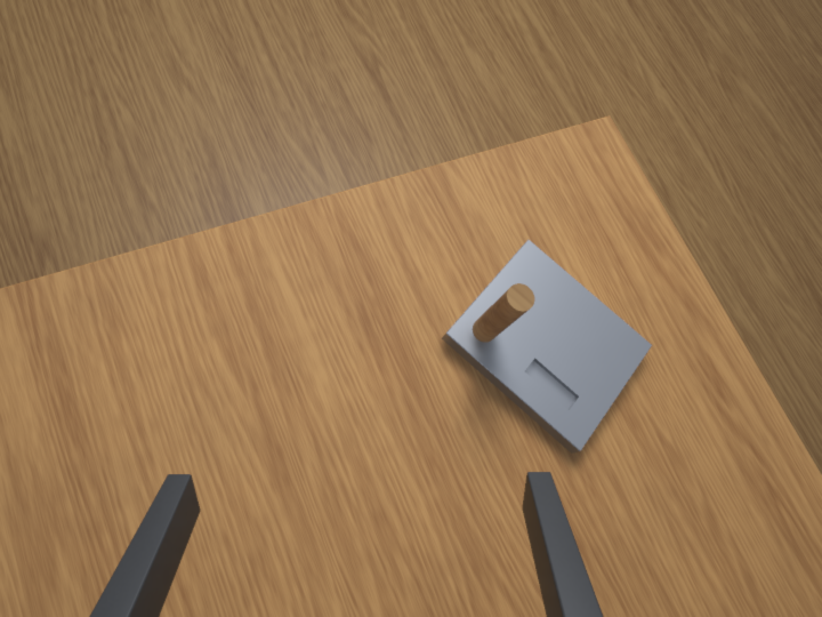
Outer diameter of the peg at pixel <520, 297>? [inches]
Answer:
0.7
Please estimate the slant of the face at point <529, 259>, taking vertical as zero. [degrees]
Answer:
90
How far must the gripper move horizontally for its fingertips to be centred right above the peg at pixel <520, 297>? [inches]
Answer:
6.3
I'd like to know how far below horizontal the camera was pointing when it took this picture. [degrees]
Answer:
68
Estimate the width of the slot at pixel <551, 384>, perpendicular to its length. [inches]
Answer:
0.5
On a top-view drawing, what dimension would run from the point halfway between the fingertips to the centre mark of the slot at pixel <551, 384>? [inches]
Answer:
7.0
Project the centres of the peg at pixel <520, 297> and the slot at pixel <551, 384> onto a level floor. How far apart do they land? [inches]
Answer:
2.4
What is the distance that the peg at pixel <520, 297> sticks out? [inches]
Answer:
2.7
